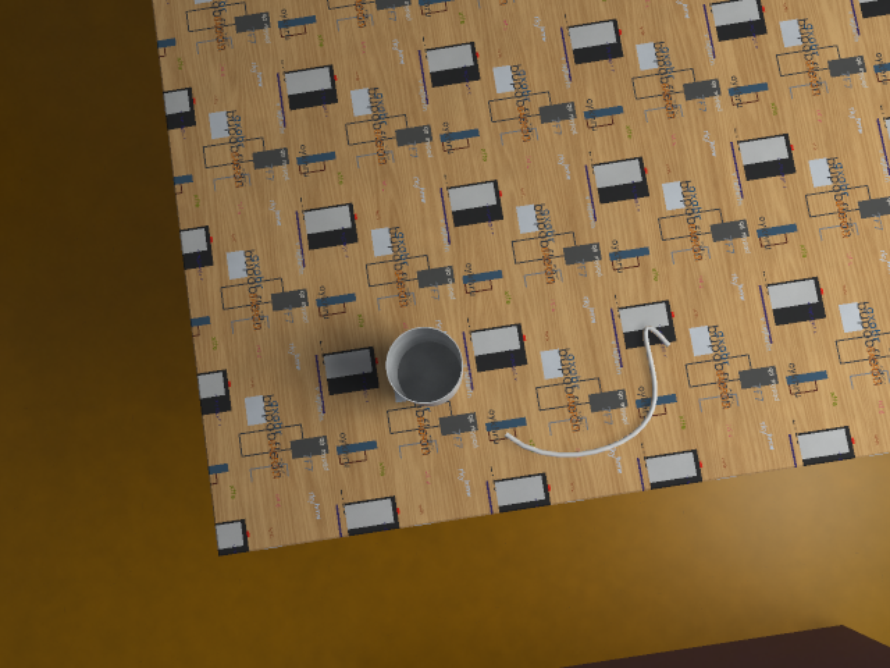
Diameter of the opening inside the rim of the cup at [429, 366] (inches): 3.0 in
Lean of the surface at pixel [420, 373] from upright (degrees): 90°
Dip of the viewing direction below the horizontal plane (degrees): 83°
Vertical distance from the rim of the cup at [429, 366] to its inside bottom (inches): 4.0 in
